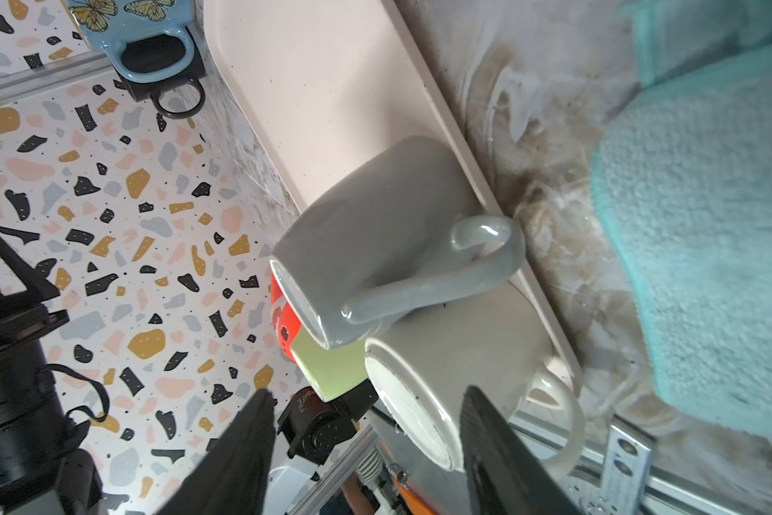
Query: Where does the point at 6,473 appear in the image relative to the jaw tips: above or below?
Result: below
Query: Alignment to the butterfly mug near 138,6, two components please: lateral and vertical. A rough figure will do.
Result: left by 9 in, up by 4 in
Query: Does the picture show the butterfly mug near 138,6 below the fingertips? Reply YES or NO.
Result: NO
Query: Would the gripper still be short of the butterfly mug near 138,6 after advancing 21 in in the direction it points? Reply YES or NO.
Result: NO
